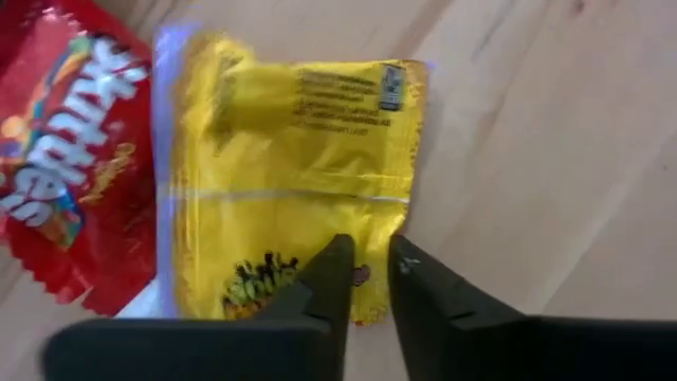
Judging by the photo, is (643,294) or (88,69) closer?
(88,69)

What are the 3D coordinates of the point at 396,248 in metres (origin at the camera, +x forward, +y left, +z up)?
(0.093, -0.015, -0.015)

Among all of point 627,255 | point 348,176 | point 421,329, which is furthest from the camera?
point 627,255

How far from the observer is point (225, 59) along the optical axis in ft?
0.281

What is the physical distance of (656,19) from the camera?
0.369 feet

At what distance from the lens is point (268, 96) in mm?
88

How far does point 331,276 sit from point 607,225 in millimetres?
105

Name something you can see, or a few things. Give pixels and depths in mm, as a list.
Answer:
- crinkly yellow candy packet (288, 175): 94 mm

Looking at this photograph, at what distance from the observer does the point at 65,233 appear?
9.0 centimetres

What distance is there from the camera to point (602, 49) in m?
0.112

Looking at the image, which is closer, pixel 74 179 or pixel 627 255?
pixel 74 179

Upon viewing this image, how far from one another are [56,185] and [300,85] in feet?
0.222

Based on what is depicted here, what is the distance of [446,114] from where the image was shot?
0.359 ft

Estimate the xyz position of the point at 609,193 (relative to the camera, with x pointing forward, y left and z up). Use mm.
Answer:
(117, -93, 0)

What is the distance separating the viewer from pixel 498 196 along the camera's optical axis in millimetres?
114

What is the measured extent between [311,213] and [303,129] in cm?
2.4

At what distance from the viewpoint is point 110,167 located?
0.288 feet
